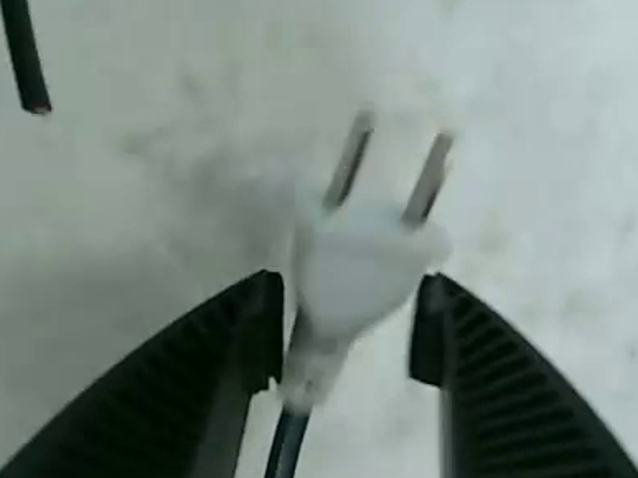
The surface at (610, 409) is how far from the camera?
(A) 10.0 centimetres
(B) 17.5 centimetres
B
Depth estimate for the white two-prong plug located at (363, 261), please.
(A) 12.8 centimetres
(B) 21.4 centimetres
(C) 7.7 centimetres
A
Depth of the surface at (620, 55) from the viewer?
(A) 27.0 centimetres
(B) 16.0 centimetres
B
How much distance lies between the surface at (620, 55) and the white two-prong plug located at (363, 261), point to point?
(A) 18.9 centimetres
(B) 5.1 centimetres
(C) 7.9 centimetres
(D) 12.2 centimetres
C
i need the depth for the surface at (551, 5)
(A) 15.9 centimetres
(B) 33.1 centimetres
(C) 68.8 centimetres
A
How far is the surface at (628, 42) located from the surface at (551, 5)? In cm, please.
1.8 centimetres
Distance from the surface at (558, 205) to the surface at (401, 327)?
(A) 4.5 centimetres
(B) 2.0 centimetres
A
What's the z-distance of the surface at (401, 327) from the camera?
(A) 17.4 centimetres
(B) 8.8 centimetres
(C) 34.6 centimetres
A
